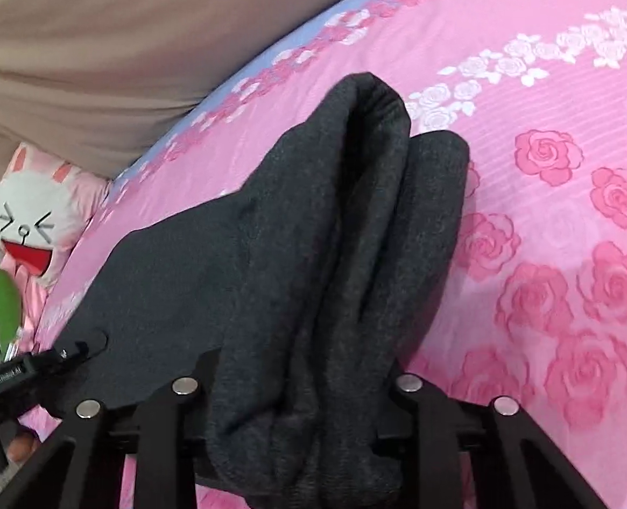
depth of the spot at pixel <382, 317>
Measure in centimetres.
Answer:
Roughly 10.1 cm from the viewpoint.
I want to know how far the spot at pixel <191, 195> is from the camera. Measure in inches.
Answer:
It's 13.8 in away.
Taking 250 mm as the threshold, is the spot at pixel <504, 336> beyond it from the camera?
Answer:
No
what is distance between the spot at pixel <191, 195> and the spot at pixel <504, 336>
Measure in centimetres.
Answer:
Somewhere around 33.5 cm.
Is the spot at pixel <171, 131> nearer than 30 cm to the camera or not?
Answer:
No
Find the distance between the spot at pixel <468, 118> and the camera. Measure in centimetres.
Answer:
Roughly 16.5 cm.
